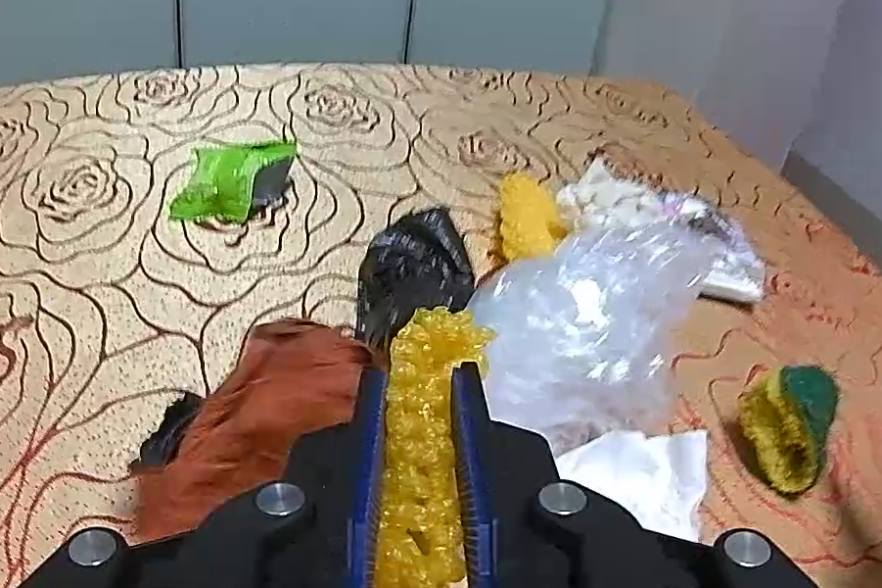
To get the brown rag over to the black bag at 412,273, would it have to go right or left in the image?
Right
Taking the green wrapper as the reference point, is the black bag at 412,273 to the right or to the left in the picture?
Right
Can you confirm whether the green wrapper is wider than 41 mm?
Yes
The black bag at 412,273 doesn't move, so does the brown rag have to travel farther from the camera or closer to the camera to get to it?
Farther
